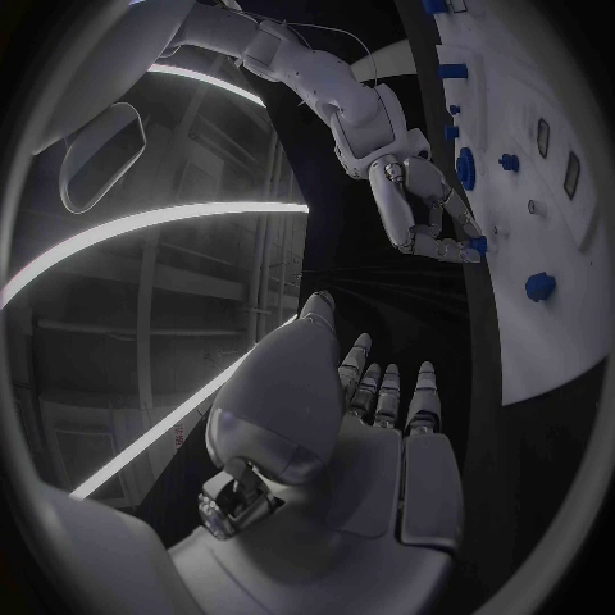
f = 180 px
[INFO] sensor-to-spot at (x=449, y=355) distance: 0.60 m
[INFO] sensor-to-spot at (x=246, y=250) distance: 2.30 m
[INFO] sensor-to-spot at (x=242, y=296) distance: 2.21 m
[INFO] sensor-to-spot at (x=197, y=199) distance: 1.73 m
